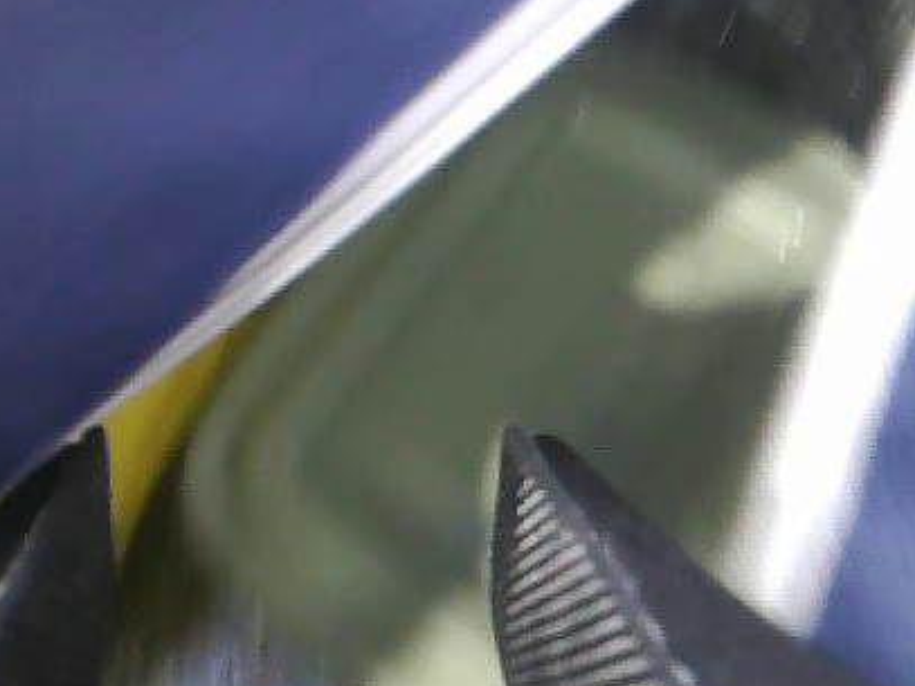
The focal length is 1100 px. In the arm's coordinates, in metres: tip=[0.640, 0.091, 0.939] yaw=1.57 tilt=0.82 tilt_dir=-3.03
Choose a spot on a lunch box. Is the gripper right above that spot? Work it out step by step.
Lunch box: pixel (441, 430)
Spot straight below the gripper: (362, 613)
Offset right in the picture ≈ 0.019 m
Offset up in the picture ≈ 0.039 m
Picture right, in the arm's axes = (cos(yaw), sin(yaw)) = (cos(1.57), sin(1.57)) = (0.001, 1.000)
Picture up, in the arm's axes = (-sin(yaw), cos(yaw)) = (-1.000, 0.001)
Move = offset right × picture right + offset up × picture up = 0.019 × (0.001, 1.000) + 0.039 × (-1.000, 0.001) = (-0.039, 0.019) m
New position = tip + move = (0.640, 0.091) + (-0.039, 0.019) = (0.601, 0.110) m
Distance to move = √((-0.039)² + 0.019²) = 0.043 m
Lined up (within 0.02 m)? 0.043 ≥ 0.02, so no
